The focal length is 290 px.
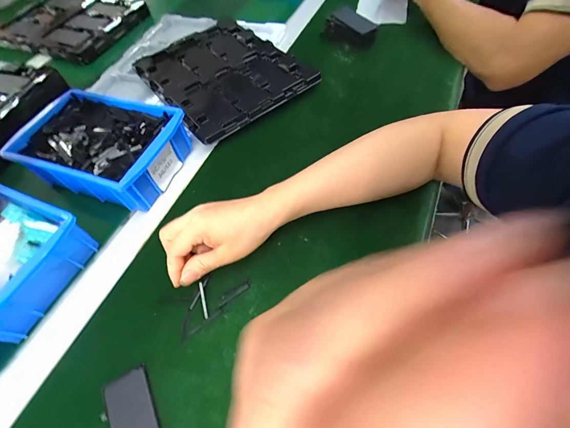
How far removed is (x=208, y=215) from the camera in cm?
28.9

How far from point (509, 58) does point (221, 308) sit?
1.657 ft

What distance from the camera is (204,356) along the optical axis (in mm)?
280

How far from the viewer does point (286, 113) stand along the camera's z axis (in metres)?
0.54

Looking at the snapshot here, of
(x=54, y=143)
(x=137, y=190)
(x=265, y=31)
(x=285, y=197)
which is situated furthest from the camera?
(x=265, y=31)

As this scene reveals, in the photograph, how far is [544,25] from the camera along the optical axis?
0.38 metres

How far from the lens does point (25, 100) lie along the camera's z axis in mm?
470

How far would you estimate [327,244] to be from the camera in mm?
337

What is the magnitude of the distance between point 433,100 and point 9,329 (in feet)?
2.08

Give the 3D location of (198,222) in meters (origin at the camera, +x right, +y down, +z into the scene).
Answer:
(-0.084, 0.008, 0.285)

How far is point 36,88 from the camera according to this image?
484 millimetres

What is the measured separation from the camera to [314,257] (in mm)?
332

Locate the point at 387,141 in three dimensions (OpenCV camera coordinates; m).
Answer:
(0.115, -0.081, 0.328)

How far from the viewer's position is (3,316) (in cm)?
27.6

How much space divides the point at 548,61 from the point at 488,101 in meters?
0.08

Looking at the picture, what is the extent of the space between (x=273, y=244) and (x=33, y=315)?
25.8 cm

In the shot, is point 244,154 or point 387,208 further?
point 244,154

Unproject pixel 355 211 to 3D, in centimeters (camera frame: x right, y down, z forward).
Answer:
(8.3, -0.3, 34.4)

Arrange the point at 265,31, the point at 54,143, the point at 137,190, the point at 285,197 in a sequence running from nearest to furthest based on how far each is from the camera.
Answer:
the point at 285,197, the point at 137,190, the point at 54,143, the point at 265,31

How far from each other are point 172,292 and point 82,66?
0.56 m

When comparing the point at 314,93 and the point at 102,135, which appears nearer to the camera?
the point at 102,135

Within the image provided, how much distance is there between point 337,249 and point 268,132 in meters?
0.33

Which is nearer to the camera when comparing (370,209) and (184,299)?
(184,299)
